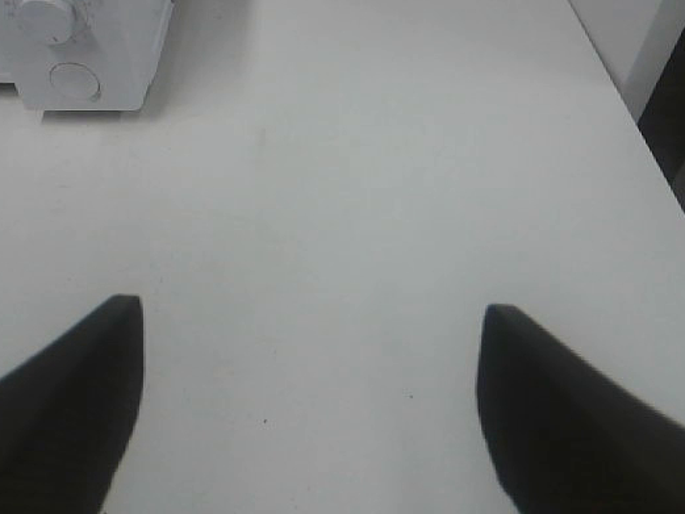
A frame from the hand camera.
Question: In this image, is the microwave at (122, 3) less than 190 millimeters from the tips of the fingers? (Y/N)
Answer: N

